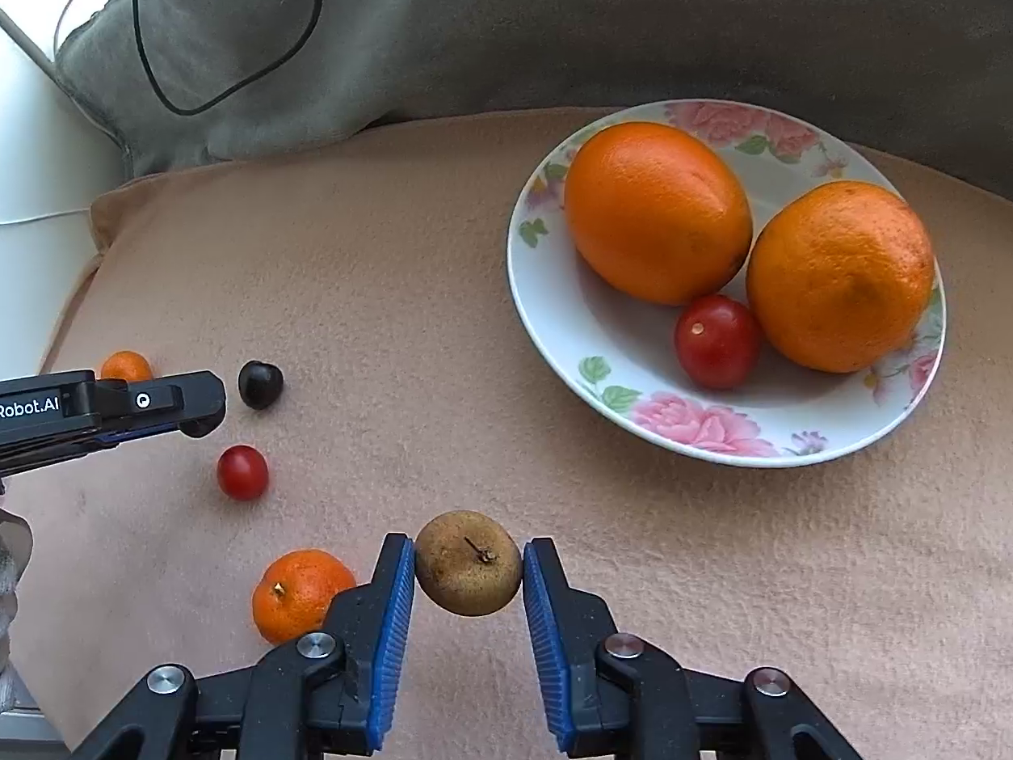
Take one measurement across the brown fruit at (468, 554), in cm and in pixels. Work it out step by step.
Physical size ~ 2.6 cm
Edges: (468, 511), (468, 617)
Size in pixels = 617 - 511 = 106 px
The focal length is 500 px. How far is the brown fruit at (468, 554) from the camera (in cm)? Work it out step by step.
Distance from the camera = focal length * physical size / size in pixels = 500 * 2.6 / 106 = 12.3 cm
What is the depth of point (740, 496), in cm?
15.0
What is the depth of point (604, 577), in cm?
15.6
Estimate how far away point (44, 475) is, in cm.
29.3
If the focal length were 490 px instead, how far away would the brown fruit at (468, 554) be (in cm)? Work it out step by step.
Distance from the camera = focal length * physical size / size in pixels = 490 * 2.6 / 106 = 12.0 cm
